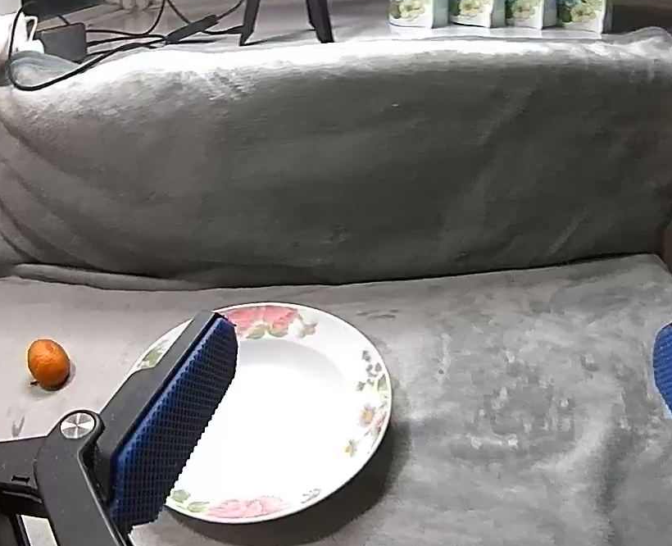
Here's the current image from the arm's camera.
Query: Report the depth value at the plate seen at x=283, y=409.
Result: About 0.333 m
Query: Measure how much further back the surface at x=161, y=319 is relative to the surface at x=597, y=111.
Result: About 0.081 m
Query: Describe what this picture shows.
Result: A black gripper with blue textured pads reaches over a white floral plate on a grey cloth surface, with a small orange fruit to the left and cables and patterned boxes or containers in the background.
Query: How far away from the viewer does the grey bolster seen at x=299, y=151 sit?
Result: About 0.374 m
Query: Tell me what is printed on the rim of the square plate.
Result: The plate is round, not square, and its rim has pink flowers and green leaves.
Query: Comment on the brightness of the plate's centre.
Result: Very bright, nearly washed out.
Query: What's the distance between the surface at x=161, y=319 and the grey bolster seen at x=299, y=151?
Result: About 0.191 m
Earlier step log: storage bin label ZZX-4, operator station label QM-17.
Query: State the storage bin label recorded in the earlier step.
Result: ZZX-4
